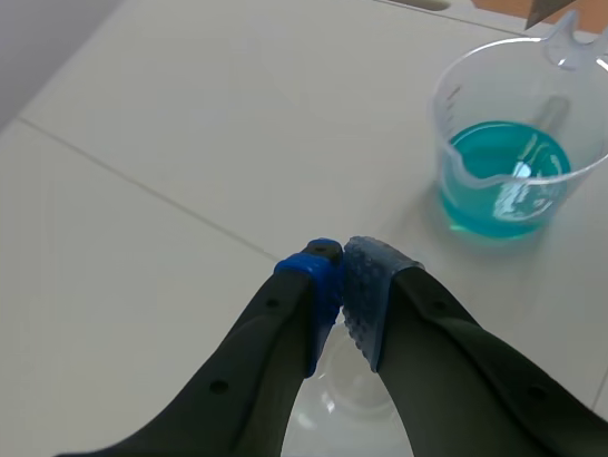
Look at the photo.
depth from camera for the surface at <6, 399>
Give it in m. Roughly is fine.
0.31
How far back from the surface at <460, 370> is the surface at <364, 193> along the optical axis? Give it in m. Roughly is fine.
0.25
More than 0.1 m between the camera and the surface at <511, 338>? Reply YES or NO.
YES
Is it the surface at <356, 295> or the surface at <305, 67> that's farther from the camera?
surface at <305, 67>
how far apart the surface at <460, 370> and the surface at <6, 399>
Give it in m. Roughly is fine.
0.35
So how far is the surface at <364, 193> from the surface at <356, 295>? Give it in m. Roughly is fine.
0.21
